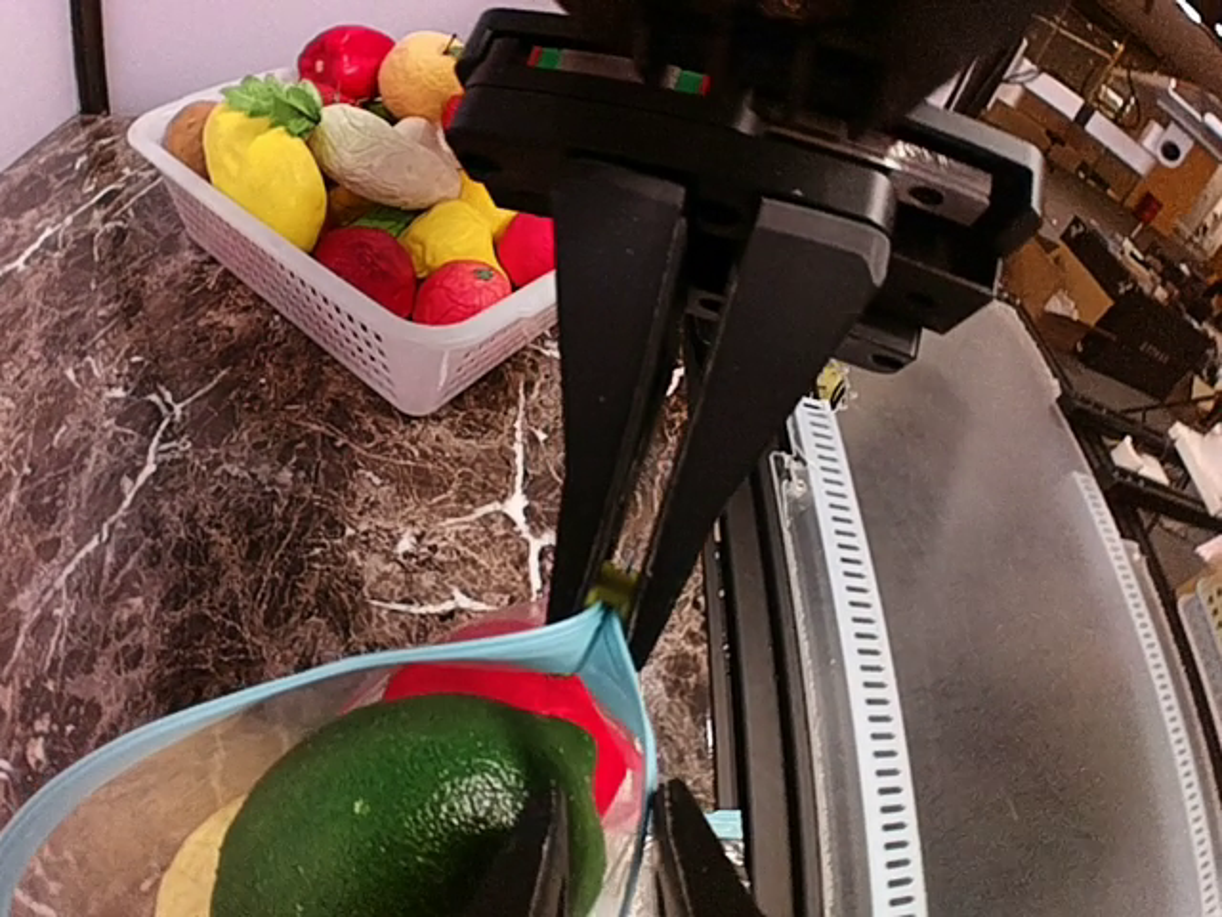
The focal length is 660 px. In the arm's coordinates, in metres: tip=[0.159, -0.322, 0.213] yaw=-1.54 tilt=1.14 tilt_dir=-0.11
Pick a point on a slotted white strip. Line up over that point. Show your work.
Slotted white strip: at (888, 803)
Where the gripper would land: (476, 879)
Offset right in the image ≈ 0.221 m
Offset up in the image ≈ 0.034 m
Image right, in the arm's axes = (cos(yaw), sin(yaw)) = (cos(-1.54), sin(-1.54)) = (0.031, -1.000)
Image up, in the arm's axes = (-sin(yaw), cos(yaw)) = (1.000, 0.031)
Move = offset right × image right + offset up × image up = 0.221 × (0.031, -1.000) + 0.034 × (1.000, 0.031) = (0.041, -0.220) m
Target = tip + move = (0.159, -0.322) + (0.041, -0.220) = (0.200, -0.542) m
Distance to move = √(0.041² + (-0.220)²) = 0.224 m
Lined up to begin with (within 0.02 m)? 0.224 ≥ 0.02, so no
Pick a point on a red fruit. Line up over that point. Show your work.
Red fruit: at (461, 287)
Where the gripper would land: (476, 879)
Offset right in the image ≈ -0.047 m
Offset up in the image ≈ 0.298 m
Image right, in the arm's axes = (cos(yaw), sin(yaw)) = (cos(-1.54), sin(-1.54)) = (0.031, -1.000)
Image up, in the arm's axes = (-sin(yaw), cos(yaw)) = (1.000, 0.031)
Move = offset right × image right + offset up × image up = -0.047 × (0.031, -1.000) + 0.298 × (1.000, 0.031) = (0.297, 0.056) m
Target = tip + move = (0.159, -0.322) + (0.297, 0.056) = (0.456, -0.266) m
Distance to move = √(0.297² + 0.056²) = 0.302 m
Lined up to begin with (within 0.02 m)? 0.302 ≥ 0.02, so no
